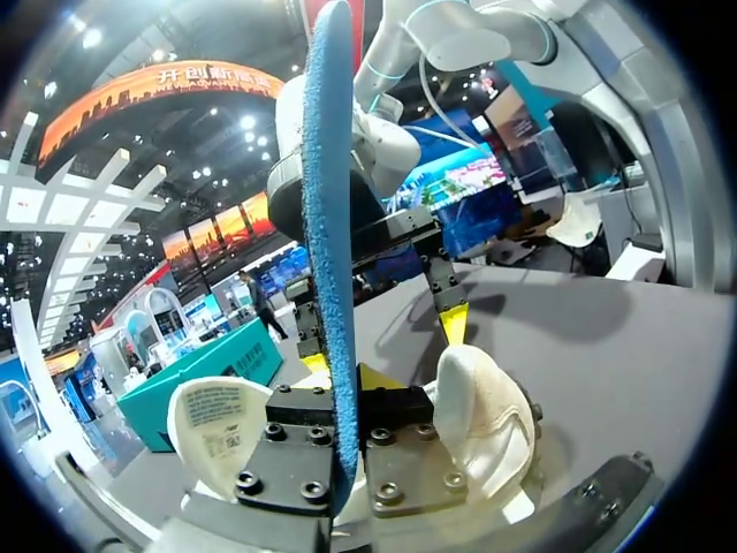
**i need the depth for the point at (404, 395)
[metres] Reply in plain English.**
I'd estimate 0.08 m.

**What's the distance from my viewpoint to the point at (415, 91)? [metres] Reply in plain English.**
Somewhere near 5.41 m.

**Determine whether the point at (184, 190) is located at a distance greater than 8 m from the camera. (Y/N)**
N

**So how far away from us is the point at (260, 330) in this picture? [metres] Reply in plain English.**
Roughly 0.60 m from the viewpoint.

**Would you say the point at (306, 436) or the point at (213, 267) is farther from the camera? Reply in plain English.**
The point at (213, 267), it's more distant.

**How far into the scene is the point at (206, 251), counting from the camera? [metres] Reply in plain English.**
Looks like 6.15 m.

